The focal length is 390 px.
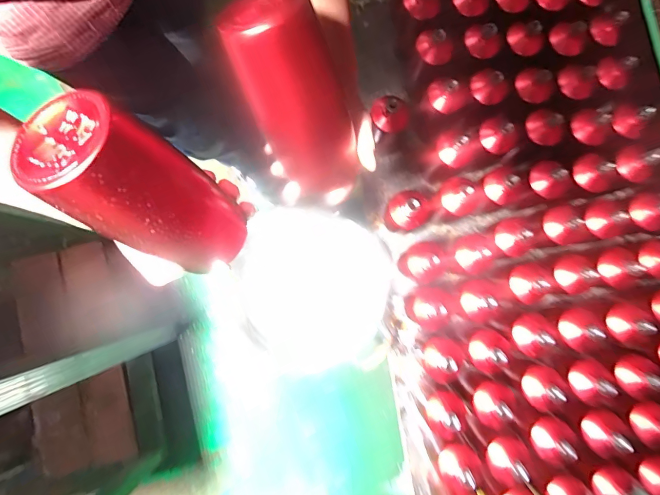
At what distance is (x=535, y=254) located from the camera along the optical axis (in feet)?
2.945

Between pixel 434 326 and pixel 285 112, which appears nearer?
pixel 285 112

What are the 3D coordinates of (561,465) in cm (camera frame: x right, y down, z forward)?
(45.6, 42.8, 74.5)

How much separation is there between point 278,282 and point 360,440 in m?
0.425

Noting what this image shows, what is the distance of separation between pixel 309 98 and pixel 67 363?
54.0cm

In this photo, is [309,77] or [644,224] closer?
[309,77]

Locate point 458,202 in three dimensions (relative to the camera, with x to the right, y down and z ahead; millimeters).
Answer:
(250, -89, 729)

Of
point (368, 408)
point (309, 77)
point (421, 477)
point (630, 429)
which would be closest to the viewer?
point (309, 77)

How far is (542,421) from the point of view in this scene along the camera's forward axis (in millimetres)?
733

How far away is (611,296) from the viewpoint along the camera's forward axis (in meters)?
0.804

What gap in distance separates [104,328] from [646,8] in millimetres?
1410

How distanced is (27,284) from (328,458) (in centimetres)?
81.8

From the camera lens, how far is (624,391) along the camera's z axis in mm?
709

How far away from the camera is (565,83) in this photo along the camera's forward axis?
29.79 inches

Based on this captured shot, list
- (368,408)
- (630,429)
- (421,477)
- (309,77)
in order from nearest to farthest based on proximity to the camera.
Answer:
(309,77)
(630,429)
(421,477)
(368,408)

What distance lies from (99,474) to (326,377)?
51.8 cm

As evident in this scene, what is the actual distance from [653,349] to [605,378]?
0.387 feet

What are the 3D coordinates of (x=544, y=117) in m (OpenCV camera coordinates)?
(0.424, -0.258, 0.726)

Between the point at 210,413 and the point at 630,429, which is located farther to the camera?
the point at 210,413

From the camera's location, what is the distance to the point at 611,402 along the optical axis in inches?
29.16

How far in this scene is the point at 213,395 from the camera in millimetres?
966

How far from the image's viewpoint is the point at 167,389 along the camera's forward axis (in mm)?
965

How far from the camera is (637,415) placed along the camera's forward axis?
0.718 m
